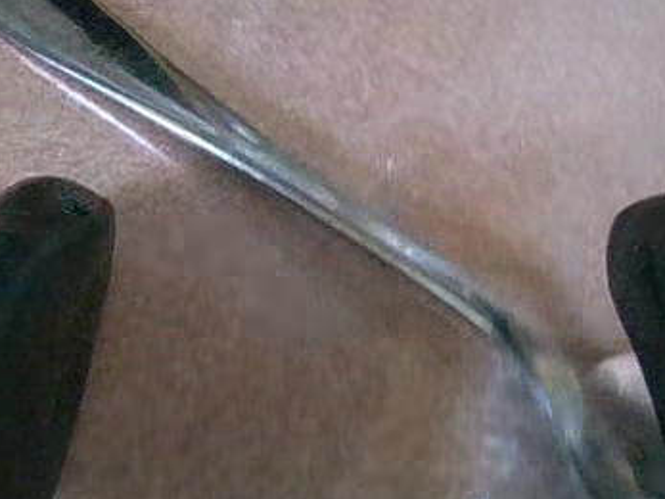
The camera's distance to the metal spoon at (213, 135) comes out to 12.9 centimeters.
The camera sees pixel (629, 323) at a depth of 9.9 centimeters.
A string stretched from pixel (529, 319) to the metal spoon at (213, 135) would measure 6.2 centimeters.
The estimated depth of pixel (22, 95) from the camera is 12.2 centimeters.
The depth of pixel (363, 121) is 14.6 centimeters.
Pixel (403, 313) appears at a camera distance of 12.4 centimeters.
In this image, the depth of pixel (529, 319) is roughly 13.3 centimeters.
